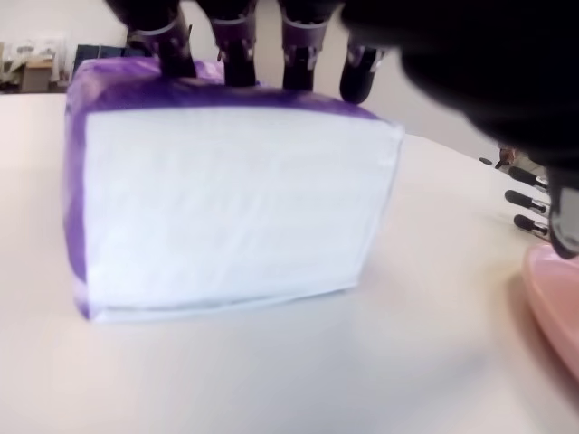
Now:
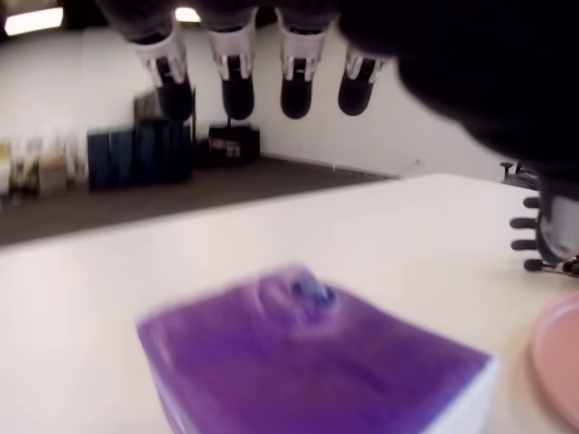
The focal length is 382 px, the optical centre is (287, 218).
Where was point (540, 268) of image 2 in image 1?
[530, 230]
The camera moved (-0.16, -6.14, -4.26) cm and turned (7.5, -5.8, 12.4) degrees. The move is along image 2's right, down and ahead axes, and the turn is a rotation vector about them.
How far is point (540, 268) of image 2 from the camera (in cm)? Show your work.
Match in image 1: (530, 230)
Lens distortion: too large to triangulate
Depth ≈ 33.3 cm
